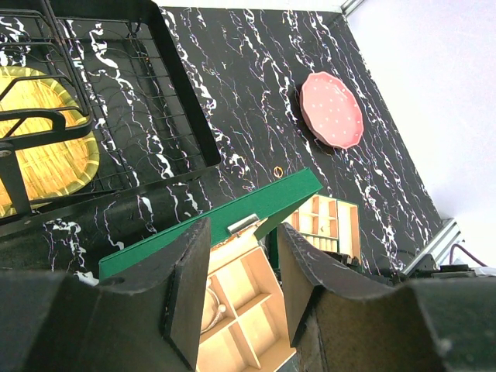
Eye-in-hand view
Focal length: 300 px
> fingertips to the yellow woven dish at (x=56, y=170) under 700mm?
Options: Yes | No
Yes
